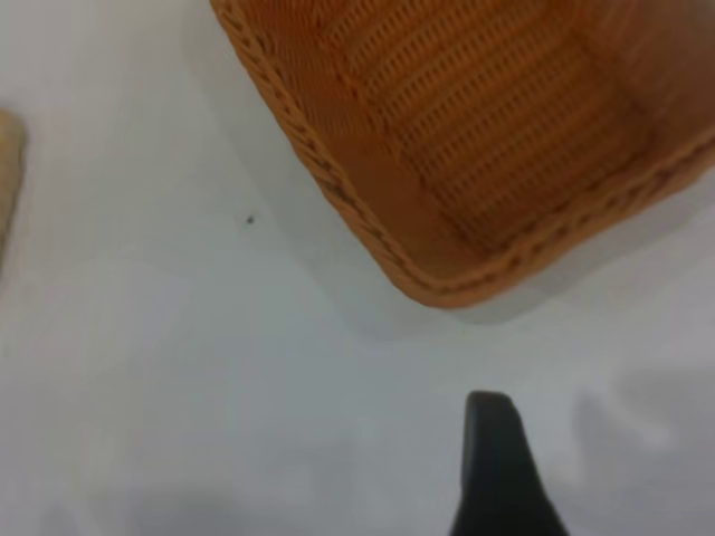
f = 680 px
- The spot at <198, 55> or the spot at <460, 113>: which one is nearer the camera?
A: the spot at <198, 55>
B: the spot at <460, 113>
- B
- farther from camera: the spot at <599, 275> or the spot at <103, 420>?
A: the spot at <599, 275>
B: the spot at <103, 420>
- B
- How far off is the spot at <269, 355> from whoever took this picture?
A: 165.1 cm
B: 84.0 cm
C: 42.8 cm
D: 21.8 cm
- C
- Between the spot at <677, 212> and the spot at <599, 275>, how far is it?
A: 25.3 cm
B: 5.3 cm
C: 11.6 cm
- B
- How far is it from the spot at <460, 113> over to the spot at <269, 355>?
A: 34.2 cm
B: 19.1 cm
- B
